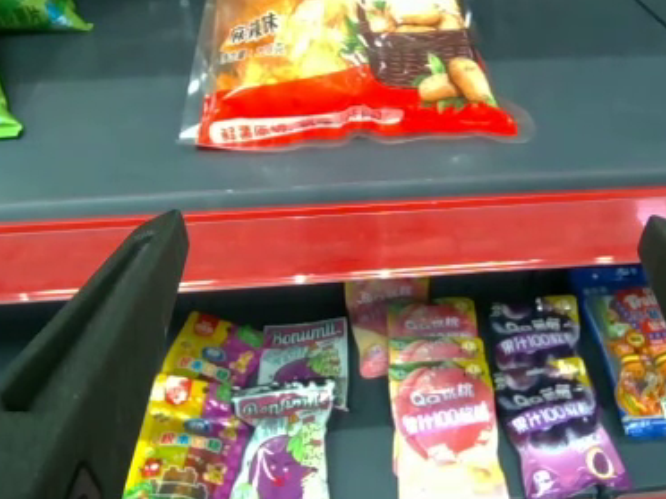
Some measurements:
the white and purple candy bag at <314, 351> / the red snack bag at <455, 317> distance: 18 cm
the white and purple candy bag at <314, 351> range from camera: 72 cm
